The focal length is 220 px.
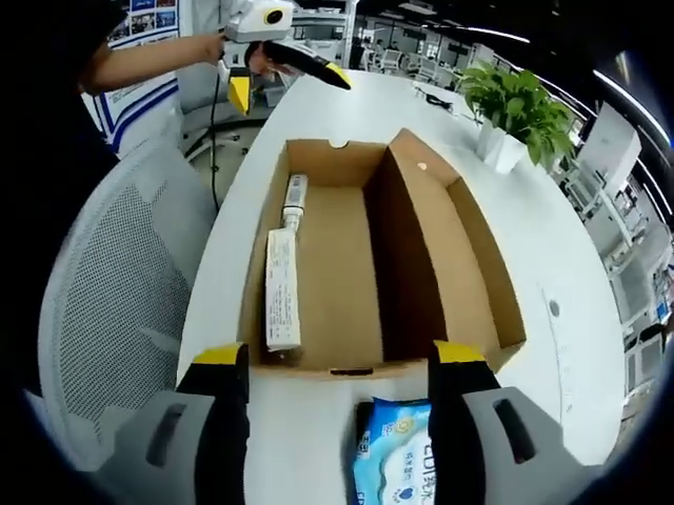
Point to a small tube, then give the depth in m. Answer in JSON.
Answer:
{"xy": [293, 201], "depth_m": 0.294}

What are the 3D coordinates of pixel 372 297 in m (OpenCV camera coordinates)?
(0.041, 0.057, 0.257)

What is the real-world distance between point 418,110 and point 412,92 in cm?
37.5

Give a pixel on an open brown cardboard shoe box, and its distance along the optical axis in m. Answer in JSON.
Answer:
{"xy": [421, 263], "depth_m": 0.200}

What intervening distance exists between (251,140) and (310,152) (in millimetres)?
2013

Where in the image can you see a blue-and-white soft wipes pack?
(394, 452)

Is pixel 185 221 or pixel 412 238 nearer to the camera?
pixel 412 238

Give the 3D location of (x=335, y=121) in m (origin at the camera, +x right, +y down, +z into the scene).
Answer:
(-0.007, -0.350, 0.540)

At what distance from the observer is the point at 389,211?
286 millimetres

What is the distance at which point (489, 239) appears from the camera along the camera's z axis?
274 millimetres

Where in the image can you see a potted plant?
(516, 105)

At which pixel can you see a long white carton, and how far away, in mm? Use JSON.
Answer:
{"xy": [282, 289], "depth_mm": 186}

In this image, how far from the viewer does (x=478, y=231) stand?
0.293 m

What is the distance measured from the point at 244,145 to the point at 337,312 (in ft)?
6.894

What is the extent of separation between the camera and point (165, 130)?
1.203 m

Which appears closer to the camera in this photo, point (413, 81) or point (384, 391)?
point (384, 391)

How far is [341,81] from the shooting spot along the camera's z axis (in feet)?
0.774

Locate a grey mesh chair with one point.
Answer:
[105, 295]

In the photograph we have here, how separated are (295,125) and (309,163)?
0.275 metres

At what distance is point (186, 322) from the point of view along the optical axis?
21.4cm

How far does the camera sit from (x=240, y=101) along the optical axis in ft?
0.528

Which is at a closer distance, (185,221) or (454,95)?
(185,221)

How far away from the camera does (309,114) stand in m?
0.565
